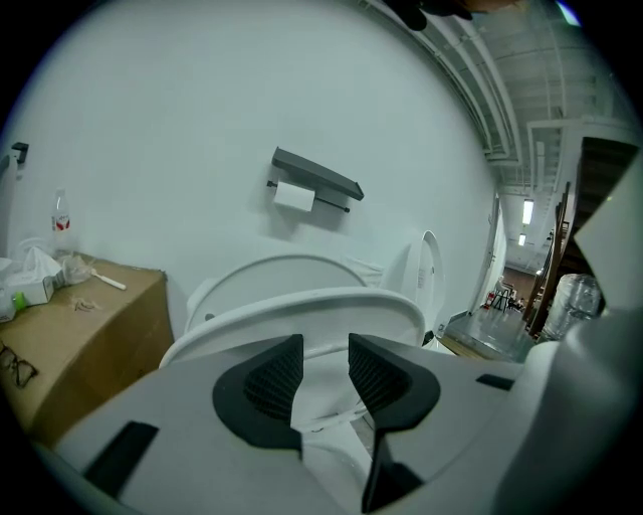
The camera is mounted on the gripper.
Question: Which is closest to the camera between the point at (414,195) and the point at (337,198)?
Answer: The point at (337,198)

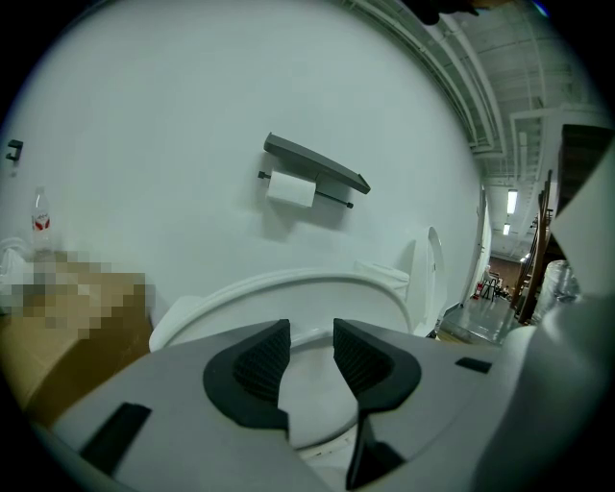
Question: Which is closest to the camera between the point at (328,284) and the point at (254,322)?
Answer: The point at (254,322)

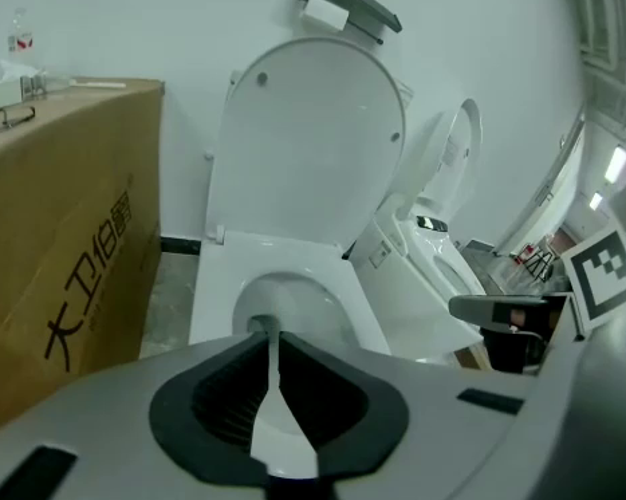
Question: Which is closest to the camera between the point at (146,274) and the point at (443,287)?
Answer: The point at (146,274)

